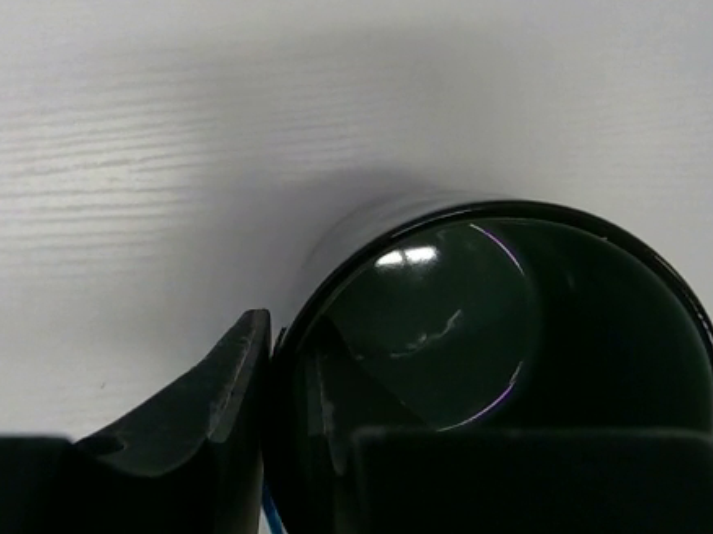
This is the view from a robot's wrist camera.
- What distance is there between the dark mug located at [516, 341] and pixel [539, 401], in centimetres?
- Straight line: 1.9 cm.
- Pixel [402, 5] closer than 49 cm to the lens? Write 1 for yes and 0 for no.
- 1
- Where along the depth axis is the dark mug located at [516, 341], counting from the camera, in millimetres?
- The dark mug located at [516, 341] sits about 191 mm away.
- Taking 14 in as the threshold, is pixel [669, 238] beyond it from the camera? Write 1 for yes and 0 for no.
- 0
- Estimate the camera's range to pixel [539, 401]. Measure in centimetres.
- That's 18.3 cm.
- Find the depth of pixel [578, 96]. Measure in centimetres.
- Depth: 21.4 cm.
